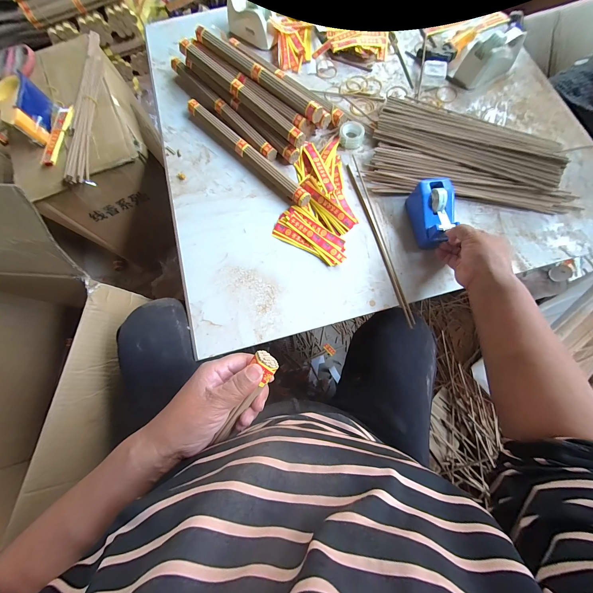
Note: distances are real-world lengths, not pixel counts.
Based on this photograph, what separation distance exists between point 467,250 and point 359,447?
283 millimetres

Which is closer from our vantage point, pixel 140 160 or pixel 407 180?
pixel 407 180

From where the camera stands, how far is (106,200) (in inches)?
23.38

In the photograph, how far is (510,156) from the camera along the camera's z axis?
436 mm

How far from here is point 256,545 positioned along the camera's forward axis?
15.4 cm

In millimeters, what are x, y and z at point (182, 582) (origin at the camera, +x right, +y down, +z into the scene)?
(-60, 150, 131)

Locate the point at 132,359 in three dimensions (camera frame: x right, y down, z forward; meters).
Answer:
(-0.234, 0.090, 0.356)

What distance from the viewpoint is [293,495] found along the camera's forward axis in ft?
0.598

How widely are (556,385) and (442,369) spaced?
0.572m

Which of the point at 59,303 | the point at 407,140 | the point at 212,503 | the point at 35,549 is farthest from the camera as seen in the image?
the point at 59,303

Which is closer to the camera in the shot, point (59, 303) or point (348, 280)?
point (348, 280)

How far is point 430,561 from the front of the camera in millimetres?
144

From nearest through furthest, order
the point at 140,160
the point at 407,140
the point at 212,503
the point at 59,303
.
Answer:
1. the point at 212,503
2. the point at 407,140
3. the point at 140,160
4. the point at 59,303

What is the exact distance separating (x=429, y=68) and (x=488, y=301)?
0.513 metres

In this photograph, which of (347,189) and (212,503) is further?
(347,189)

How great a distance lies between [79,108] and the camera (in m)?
0.553

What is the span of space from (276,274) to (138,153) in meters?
0.428

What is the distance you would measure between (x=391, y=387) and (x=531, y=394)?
0.195 meters

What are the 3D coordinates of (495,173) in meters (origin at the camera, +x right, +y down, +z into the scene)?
(0.354, -0.218, 0.444)

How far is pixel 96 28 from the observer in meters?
0.857

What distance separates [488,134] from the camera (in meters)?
0.454

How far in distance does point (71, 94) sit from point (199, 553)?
907mm

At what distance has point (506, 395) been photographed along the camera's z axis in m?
0.269
